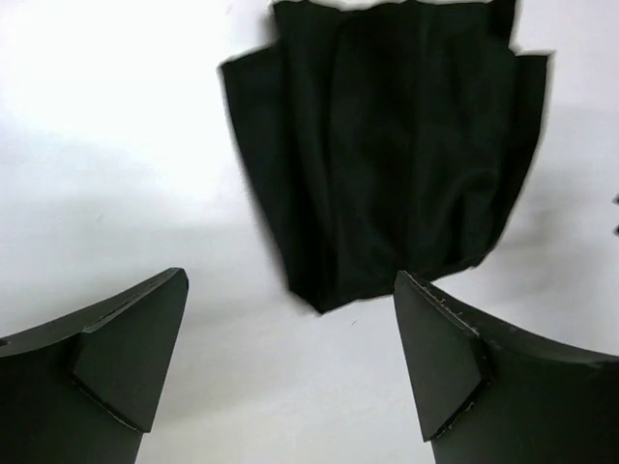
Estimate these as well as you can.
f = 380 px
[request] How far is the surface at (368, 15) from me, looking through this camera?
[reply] About 11.7in
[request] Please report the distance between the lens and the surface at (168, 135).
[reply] About 10.1in
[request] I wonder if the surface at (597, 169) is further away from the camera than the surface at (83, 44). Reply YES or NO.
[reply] YES
